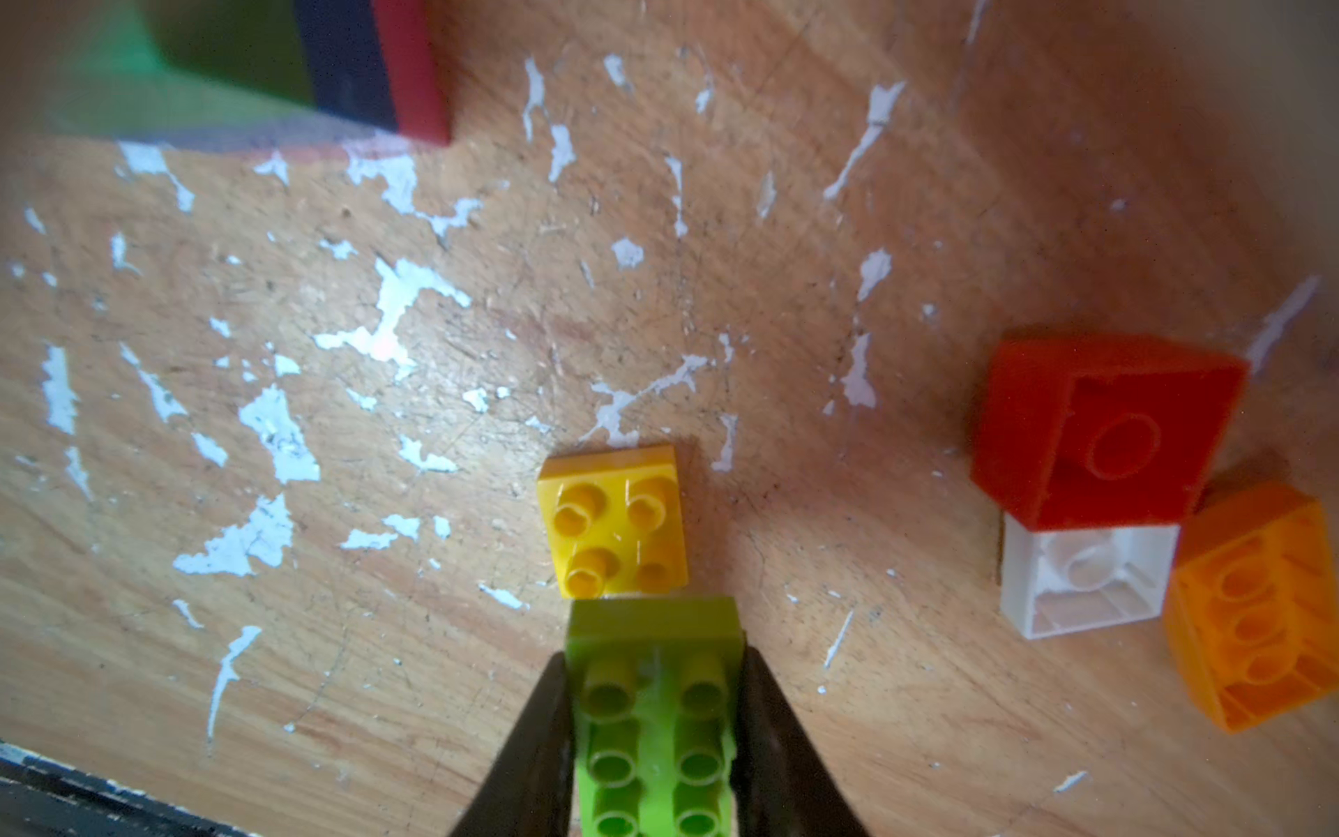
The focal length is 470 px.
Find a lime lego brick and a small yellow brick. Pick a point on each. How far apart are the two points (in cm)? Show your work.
Lime lego brick: at (657, 717), depth ≈ 8.7 cm
Small yellow brick: at (617, 522), depth ≈ 10.7 cm
Offset across the image ≈ 3.1 cm
Depth offset = 10.7 - 8.7 = 2.0 cm
Straight-line distance = √(offset across the image² + depth offset²) = √(3.1² + 2.0²) = 3.7 cm
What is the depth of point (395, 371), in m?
0.105
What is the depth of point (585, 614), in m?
0.088
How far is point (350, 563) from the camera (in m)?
0.123
